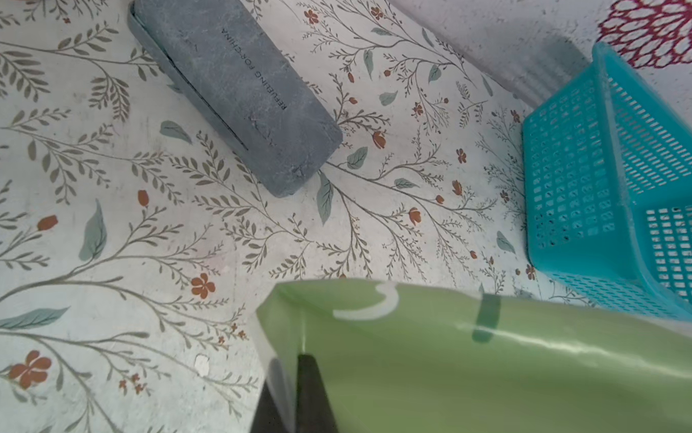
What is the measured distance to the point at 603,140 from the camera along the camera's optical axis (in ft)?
1.201

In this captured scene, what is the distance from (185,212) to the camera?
214mm

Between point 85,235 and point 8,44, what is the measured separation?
0.120 meters

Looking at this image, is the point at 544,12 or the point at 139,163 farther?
the point at 544,12

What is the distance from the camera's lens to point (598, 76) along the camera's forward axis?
1.260ft

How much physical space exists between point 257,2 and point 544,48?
38.8 centimetres

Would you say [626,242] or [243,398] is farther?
[626,242]

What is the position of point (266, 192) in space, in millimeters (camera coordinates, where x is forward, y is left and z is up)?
(248, 61, 17)

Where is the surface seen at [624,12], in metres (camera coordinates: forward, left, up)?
(0.418, -0.314, 0.220)

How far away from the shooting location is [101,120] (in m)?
0.194

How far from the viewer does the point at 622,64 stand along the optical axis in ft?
1.376

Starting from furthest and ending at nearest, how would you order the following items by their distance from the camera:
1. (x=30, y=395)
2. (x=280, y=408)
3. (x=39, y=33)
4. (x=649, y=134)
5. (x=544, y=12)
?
(x=649, y=134) > (x=544, y=12) > (x=39, y=33) > (x=30, y=395) > (x=280, y=408)

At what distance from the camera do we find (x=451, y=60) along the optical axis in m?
0.417

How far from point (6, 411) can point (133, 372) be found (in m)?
0.055

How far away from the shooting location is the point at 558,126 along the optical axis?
42.5cm

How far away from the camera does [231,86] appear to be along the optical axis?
213 mm

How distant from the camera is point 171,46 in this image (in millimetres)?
200

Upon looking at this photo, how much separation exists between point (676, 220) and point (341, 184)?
0.581 meters

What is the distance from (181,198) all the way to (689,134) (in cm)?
63.6

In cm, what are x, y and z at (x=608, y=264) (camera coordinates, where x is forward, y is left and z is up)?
(34.4, -22.8, -3.7)

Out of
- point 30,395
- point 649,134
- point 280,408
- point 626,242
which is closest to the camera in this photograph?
point 280,408

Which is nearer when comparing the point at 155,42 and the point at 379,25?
the point at 155,42

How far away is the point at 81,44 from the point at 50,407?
0.655 ft
